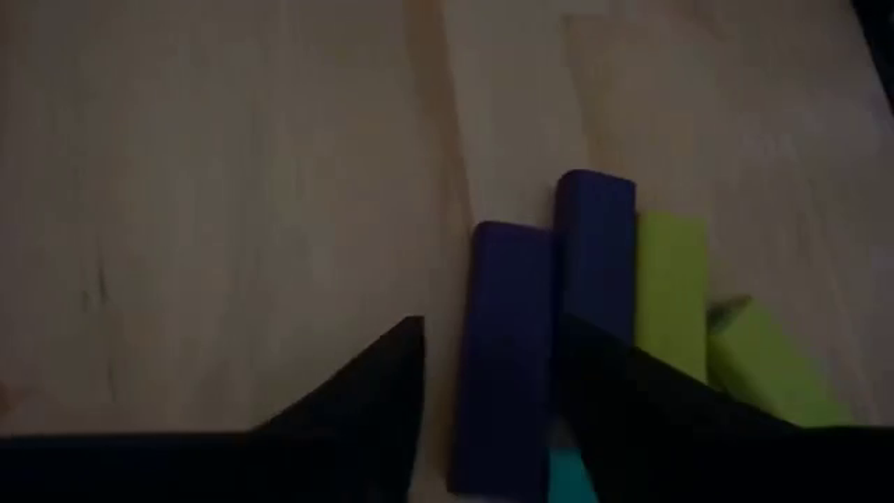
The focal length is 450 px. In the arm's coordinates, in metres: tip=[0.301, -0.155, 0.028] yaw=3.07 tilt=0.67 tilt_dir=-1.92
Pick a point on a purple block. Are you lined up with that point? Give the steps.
Purple block: pixel (499, 355)
Going straight down, the gripper lands at: (471, 342)
Error right in the image ≈ 0.008 m
Error up in the image ≈ -0.003 m
Image right, in the arm's axes = (cos(yaw), sin(yaw)) = (cos(3.07), sin(3.07)) = (-0.997, 0.072)
Image up, in the arm's axes = (-sin(yaw), cos(yaw)) = (-0.072, -0.997)
Move = error right * image right + error up * image up = 0.008 * (-0.997, 0.072) + (-0.003) * (-0.072, -0.997) = (-0.008, 0.004) m
New position = tip + move = (0.301, -0.155) + (-0.008, 0.004) = (0.293, -0.151) m
Length of the move = sqrt((-0.008)^2 + 0.004^2) = 0.009 m
Lined up (within 0.02 m)? 0.009 < 0.02, so yes
